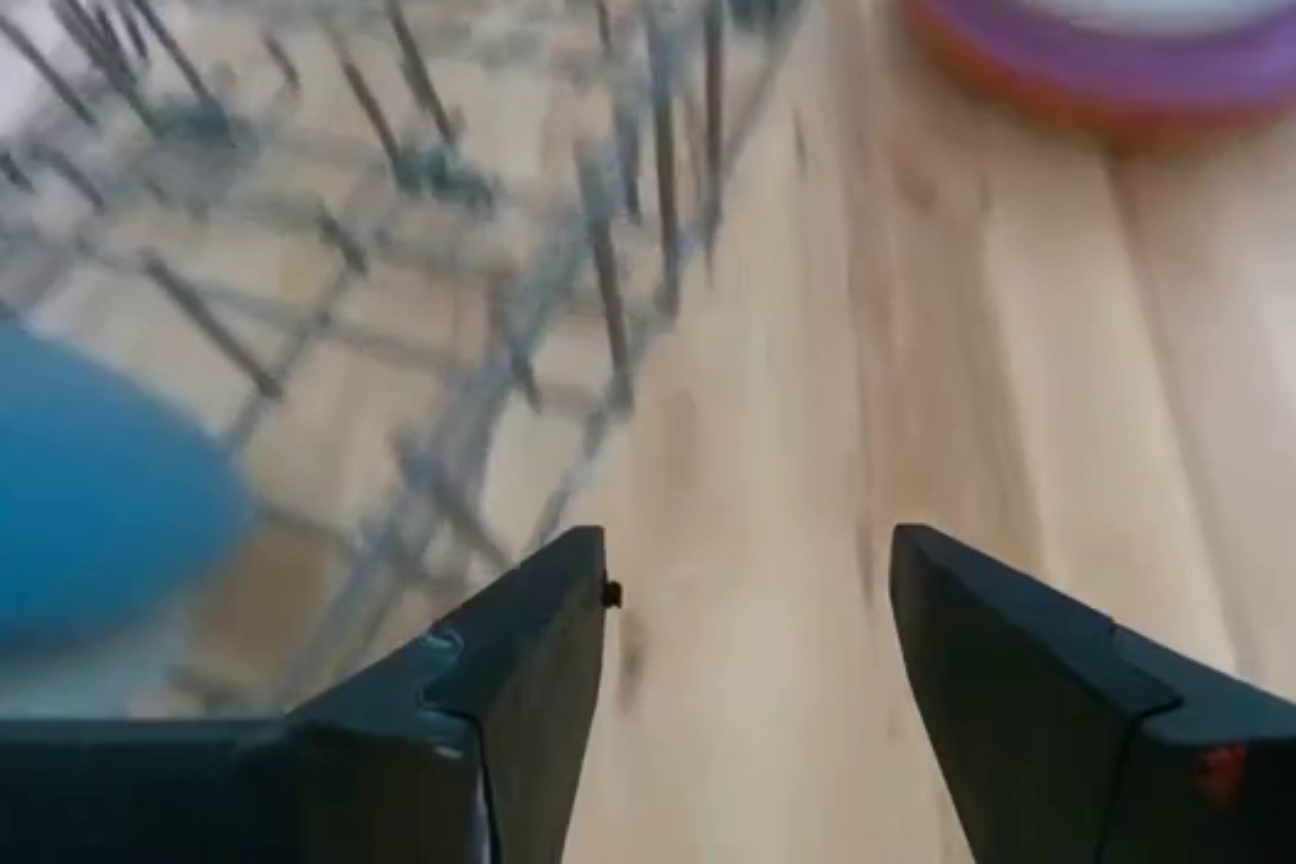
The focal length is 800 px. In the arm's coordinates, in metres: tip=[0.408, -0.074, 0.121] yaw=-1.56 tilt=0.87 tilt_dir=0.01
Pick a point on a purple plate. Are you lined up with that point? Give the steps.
Purple plate: pixel (1262, 65)
Spot straight below the gripper: (723, 727)
Offset right in the image ~ 0.204 m
Offset up in the image ~ 0.227 m
Image right, in the arm's axes = (cos(yaw), sin(yaw)) = (cos(-1.56), sin(-1.56)) = (0.011, -1.000)
Image up, in the arm's axes = (-sin(yaw), cos(yaw)) = (1.000, 0.011)
Move = offset right * image right + offset up * image up = 0.204 * (0.011, -1.000) + 0.227 * (1.000, 0.011) = (0.229, -0.202) m
New position = tip + move = (0.408, -0.074) + (0.229, -0.202) = (0.637, -0.276) m
Length of the move = sqrt(0.229**2 + (-0.202)**2) = 0.305 m
Lined up (within 0.02 m)? 0.305 >= 0.02, so no
